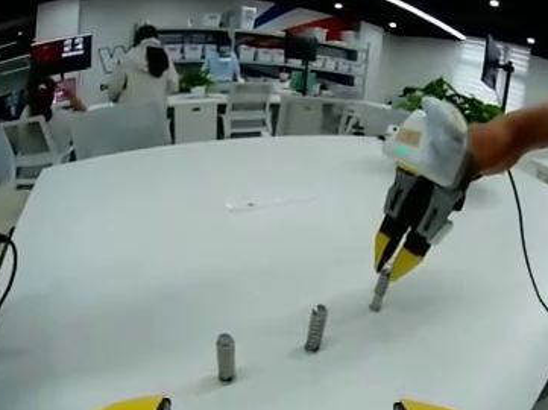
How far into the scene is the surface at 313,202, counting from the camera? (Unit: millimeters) 690 mm.
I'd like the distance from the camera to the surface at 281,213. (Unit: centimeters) 62.8 cm.
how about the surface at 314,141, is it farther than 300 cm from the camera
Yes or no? No.
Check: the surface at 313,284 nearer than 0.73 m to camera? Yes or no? Yes.
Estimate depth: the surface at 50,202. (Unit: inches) 25.2 in.
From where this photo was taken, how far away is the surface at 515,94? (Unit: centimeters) 433.4 cm.
